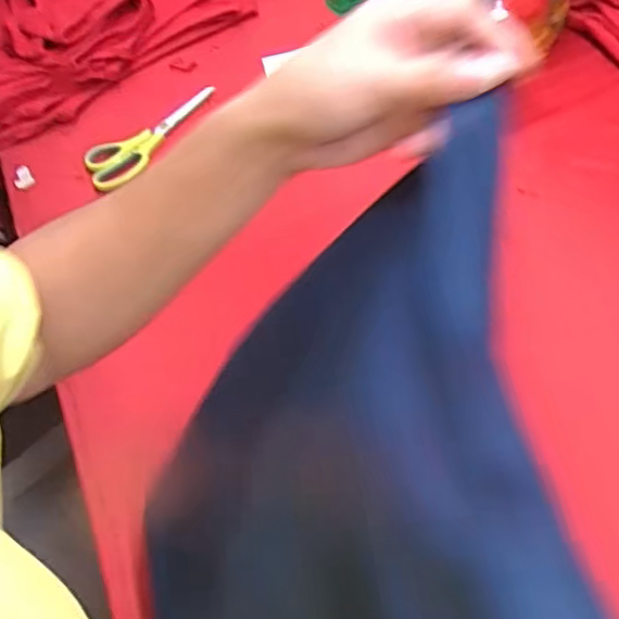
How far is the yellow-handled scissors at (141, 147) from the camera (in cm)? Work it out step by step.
Edges: (83, 162), (214, 92)
True span across the view: about 16.6 cm
Apparent span = sqrt((214 - 83)^2 + (162 - 92)^2) = 149 px
Focal length: about 660 px
Distance from the camera = focal length * true span / apparent span = 660 * 16.6 / 149 = 73.5 cm
